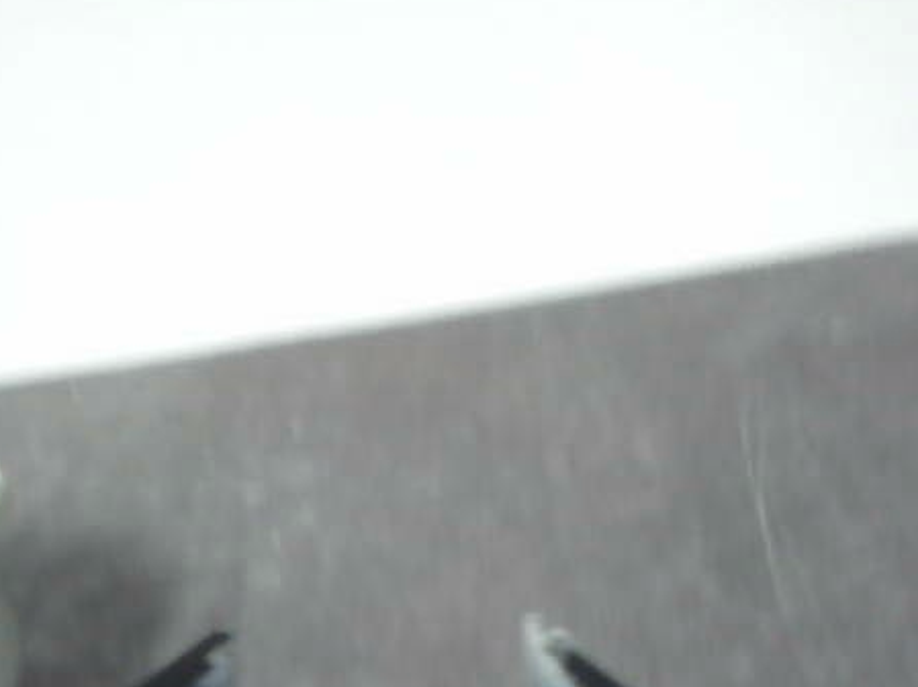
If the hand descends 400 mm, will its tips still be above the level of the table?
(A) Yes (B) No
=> (B)
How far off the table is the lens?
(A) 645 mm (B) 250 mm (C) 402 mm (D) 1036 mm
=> (B)
